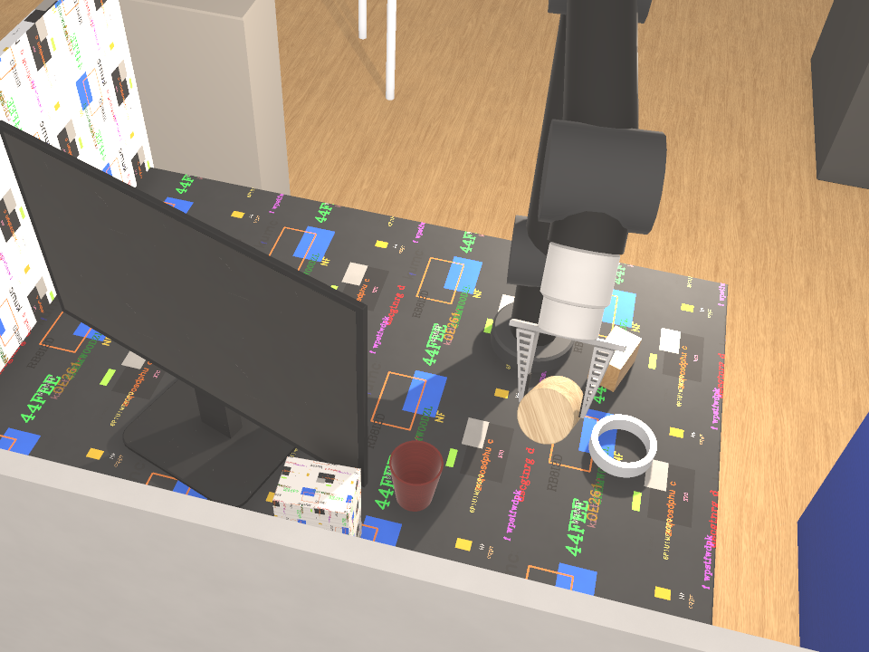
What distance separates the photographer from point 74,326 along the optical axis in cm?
148.8

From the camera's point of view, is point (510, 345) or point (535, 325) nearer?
point (535, 325)

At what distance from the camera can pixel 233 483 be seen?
1.299m

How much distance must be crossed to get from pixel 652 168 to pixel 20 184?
791 mm

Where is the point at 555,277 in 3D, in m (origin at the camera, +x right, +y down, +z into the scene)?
(0.119, -0.048, 0.927)

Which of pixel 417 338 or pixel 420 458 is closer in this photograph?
pixel 420 458

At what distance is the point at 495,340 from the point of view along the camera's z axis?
147.5cm

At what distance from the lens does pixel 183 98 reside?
87.73 inches

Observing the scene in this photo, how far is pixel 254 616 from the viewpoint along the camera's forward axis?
0.758 metres

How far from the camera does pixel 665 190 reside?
2.842m

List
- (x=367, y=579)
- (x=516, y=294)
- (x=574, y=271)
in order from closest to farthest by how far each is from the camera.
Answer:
(x=367, y=579)
(x=574, y=271)
(x=516, y=294)

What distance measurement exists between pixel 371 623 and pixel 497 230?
2.041m

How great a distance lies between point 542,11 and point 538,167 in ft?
8.154

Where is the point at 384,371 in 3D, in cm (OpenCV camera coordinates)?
(-7.8, 7.1, 145.9)

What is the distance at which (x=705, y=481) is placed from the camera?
135.3cm

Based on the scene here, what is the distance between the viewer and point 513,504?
1.310 metres

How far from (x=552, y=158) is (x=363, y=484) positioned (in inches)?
20.10
